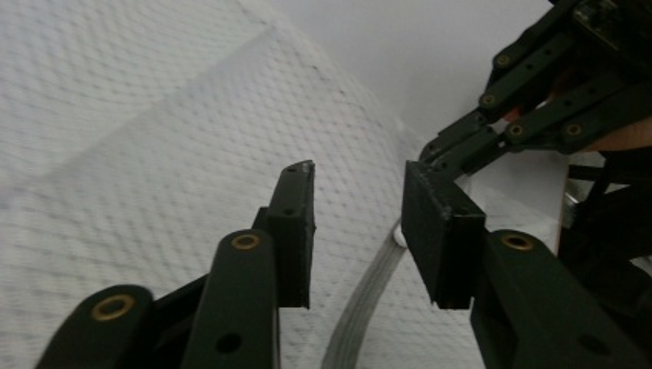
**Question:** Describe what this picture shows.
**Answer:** Black robot gripper fingers reach over white textured fabric with a grey strip on it, while similar black jaws reach in from the upper right.

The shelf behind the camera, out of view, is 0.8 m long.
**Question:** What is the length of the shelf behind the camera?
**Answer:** 0.8 m

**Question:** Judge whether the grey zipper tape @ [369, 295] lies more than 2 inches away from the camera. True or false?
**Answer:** True

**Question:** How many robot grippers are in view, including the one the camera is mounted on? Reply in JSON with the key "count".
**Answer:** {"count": 2}

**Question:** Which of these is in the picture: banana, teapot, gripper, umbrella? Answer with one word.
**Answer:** gripper

